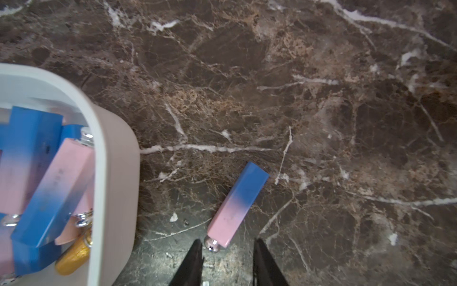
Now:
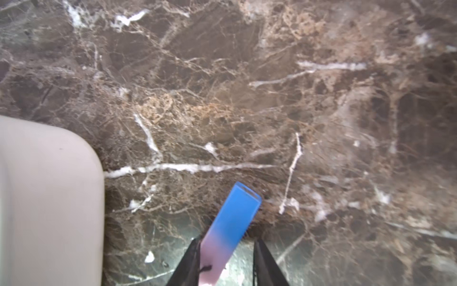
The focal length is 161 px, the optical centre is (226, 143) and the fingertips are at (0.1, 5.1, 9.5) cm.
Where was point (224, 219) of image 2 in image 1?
[242, 187]
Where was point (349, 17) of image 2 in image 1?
[328, 46]
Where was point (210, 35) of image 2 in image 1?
[228, 47]
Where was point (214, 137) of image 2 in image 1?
[229, 126]
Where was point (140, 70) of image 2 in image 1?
[171, 68]
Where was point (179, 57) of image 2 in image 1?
[204, 61]
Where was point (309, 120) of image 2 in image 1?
[298, 117]
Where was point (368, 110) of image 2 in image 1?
[338, 114]
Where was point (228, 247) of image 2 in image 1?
[244, 208]
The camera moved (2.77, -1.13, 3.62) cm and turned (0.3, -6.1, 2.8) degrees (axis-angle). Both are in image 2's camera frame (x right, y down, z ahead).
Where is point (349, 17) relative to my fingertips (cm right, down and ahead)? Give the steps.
Same point in image 1: (328, 46)
Lens distortion: small
Without the rotation = (328, 46) rotated by (-0.3, 6.1, -2.8) degrees = (348, 34)
Disparity in y = 34 - 17 = 17 px
Pixels from centre = 34 - 143 = -109 px
Depth = (focal length * move down - pixels from centre * move ahead) / disparity = (161 * (-1.13) - (-109) * 3.62) / 17 = (-181.93 - (-394.58)) / 17 = 212.65 / 17 = 12.5 cm
Right of the camera: about 9.6 cm
Down from the camera: about -9.2 cm
Offset = (right, down, depth) - fingertips = (9.6, -9.2, 12.5) - (0.1, 5.1, 9.5) = (9.5, -14.3, 3.0) cm
Between the fingers? no
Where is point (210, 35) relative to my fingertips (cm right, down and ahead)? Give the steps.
Same point in image 1: (228, 47)
Lens distortion: small
Without the rotation = (228, 47) rotated by (-0.3, 6.1, -2.8) degrees = (240, 47)
Disparity in x = 240 - 210 = 30 px
Pixels from centre = 240 - 226 = 14 px
Depth = (focal length * move right - pixels from centre * move ahead) / disparity = (161 * 2.77 - 14 * 3.62) / 30 = (445.97 - 50.68) / 30 = 395.29 / 30 = 13.2 cm
Right of the camera: about -1.4 cm
Down from the camera: about -8.3 cm
Offset = (right, down, depth) - fingertips = (-1.4, -8.3, 13.2) - (0.1, 5.1, 9.5) = (-1.5, -13.4, 3.7) cm
Between the fingers? no
